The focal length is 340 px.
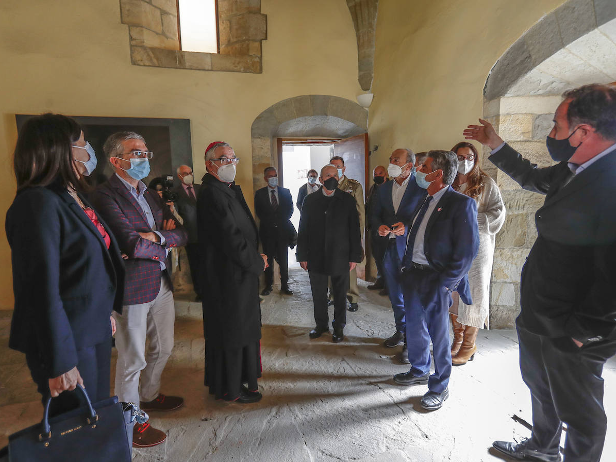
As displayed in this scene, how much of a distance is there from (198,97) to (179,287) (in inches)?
107

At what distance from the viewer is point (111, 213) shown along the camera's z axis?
6.03ft

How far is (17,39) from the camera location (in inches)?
165

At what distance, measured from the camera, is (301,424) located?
83.9 inches

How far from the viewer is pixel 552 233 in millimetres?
1429

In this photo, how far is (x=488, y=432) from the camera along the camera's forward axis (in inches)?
78.6

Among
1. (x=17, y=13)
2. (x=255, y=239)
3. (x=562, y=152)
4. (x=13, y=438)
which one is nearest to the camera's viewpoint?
(x=13, y=438)

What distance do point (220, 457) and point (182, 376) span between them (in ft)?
3.30

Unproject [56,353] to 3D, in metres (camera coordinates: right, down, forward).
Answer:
(-0.88, 0.43, 1.22)

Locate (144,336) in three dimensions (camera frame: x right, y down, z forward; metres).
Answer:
(-0.94, 0.61, 1.99)

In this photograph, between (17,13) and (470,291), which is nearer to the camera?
(470,291)

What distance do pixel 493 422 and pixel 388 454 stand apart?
0.74 meters

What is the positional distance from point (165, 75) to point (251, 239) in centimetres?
361

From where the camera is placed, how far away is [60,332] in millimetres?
1237

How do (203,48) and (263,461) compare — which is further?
(203,48)

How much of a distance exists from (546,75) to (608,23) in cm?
64

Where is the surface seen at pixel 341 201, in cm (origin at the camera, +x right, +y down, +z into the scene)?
(32, -27, 319)

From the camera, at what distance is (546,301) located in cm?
143

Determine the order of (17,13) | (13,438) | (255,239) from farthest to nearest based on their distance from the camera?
(17,13)
(255,239)
(13,438)

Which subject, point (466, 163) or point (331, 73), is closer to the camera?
point (466, 163)

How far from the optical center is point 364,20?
4968mm

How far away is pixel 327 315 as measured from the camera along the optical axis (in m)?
3.43

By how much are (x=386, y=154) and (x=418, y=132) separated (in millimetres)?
885
